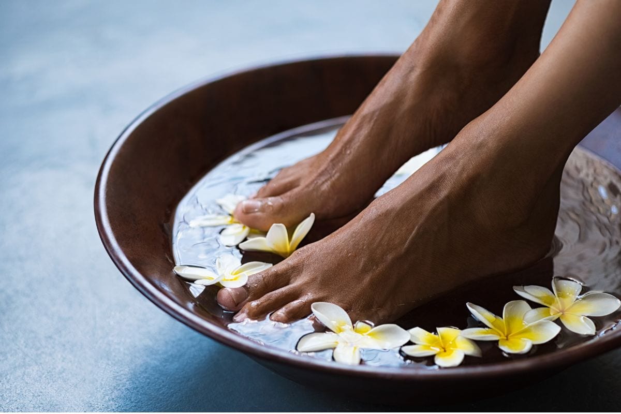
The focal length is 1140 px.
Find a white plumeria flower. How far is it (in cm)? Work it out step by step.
Pixel: (350, 335)
Opposite edges: (302, 336), (408, 340)
Size in the image = √((408 − 302)² + (340 − 336)²) = 106 px
Real size ≈ 6.5 cm
Depth = focal length × real size / size in the image = 1140 × 6.5 / 106 = 69.9 cm
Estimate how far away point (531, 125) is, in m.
0.704
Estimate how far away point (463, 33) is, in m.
0.824
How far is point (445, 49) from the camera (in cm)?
83.0
